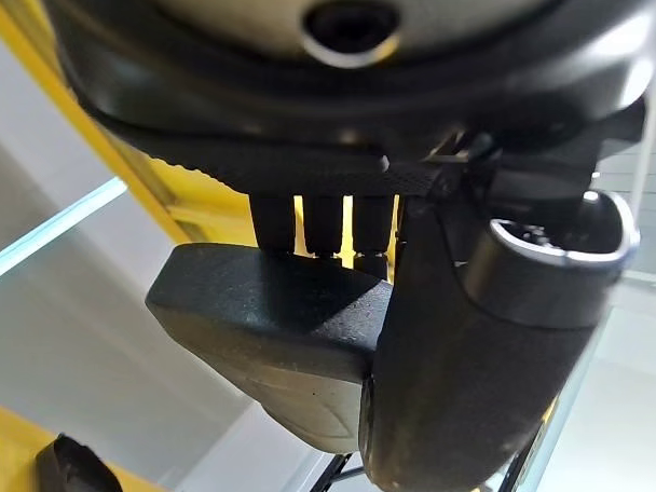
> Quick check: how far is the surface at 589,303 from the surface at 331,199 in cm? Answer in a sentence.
The vector from the surface at 589,303 to the surface at 331,199 has a length of 9.9 centimetres.
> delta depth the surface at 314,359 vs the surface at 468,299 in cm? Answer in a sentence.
Subtracting the depth of the surface at 468,299 from that of the surface at 314,359 gives 4.4 centimetres.
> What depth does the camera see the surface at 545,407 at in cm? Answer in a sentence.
The surface at 545,407 lies at roughly 7.5 centimetres from the camera.
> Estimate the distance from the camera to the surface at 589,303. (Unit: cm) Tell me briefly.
The surface at 589,303 sits 5.8 centimetres from the camera.
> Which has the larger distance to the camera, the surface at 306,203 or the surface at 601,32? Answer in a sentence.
Of the surface at 306,203 and the surface at 601,32, the more remote from the camera is the surface at 306,203.
